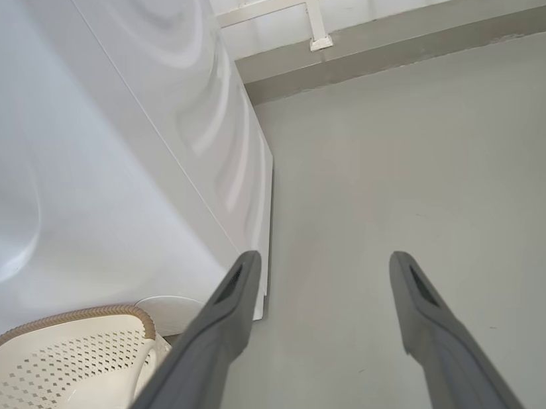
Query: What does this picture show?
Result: Two dark gripper fingers reach over a plain grey floor, with a large white appliance-like object and a perforated cream basket on the left.
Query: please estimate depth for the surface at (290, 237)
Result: About 57.7 cm.
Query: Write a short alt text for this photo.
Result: A gripper's view of a grey floor beside a big white panelled object and a cream basket.
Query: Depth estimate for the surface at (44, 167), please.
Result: About 28.4 cm.
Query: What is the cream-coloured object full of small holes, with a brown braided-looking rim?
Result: It is a basket.
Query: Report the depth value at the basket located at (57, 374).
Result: About 50.1 cm.
